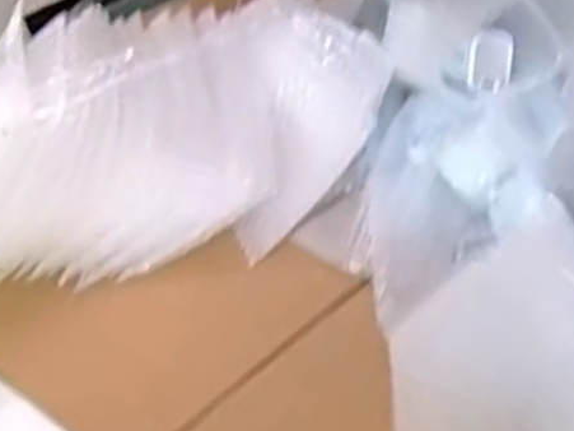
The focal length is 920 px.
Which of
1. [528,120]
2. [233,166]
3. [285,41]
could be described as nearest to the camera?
[528,120]

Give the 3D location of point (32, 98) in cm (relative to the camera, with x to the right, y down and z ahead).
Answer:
(-16.9, -7.9, 68.5)

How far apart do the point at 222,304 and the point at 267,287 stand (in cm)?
3.1

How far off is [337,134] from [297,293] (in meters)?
0.112

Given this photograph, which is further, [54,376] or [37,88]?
[37,88]

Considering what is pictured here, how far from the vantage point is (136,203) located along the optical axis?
63.1 centimetres

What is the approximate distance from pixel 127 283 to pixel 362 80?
20.9 centimetres

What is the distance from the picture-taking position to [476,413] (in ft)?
1.517

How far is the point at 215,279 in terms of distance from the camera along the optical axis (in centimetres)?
63.5

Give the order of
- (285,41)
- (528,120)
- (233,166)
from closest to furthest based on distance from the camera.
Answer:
1. (528,120)
2. (233,166)
3. (285,41)

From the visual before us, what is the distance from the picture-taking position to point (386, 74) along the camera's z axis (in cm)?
64.1

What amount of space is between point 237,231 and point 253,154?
0.175 ft

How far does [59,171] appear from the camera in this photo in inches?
25.34

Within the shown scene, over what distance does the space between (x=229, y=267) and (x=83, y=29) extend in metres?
0.211

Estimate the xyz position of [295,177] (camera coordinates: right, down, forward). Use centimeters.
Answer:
(0.7, -2.5, 62.7)

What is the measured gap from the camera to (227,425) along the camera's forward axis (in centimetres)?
57.0

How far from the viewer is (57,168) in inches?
25.36

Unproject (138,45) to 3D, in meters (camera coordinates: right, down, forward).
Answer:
(-0.104, -0.122, 0.706)

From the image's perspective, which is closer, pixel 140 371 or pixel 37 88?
pixel 140 371

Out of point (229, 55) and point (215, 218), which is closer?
point (215, 218)

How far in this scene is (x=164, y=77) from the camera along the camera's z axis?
690 millimetres

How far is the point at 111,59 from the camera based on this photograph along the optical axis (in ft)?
2.267

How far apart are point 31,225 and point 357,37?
257 mm
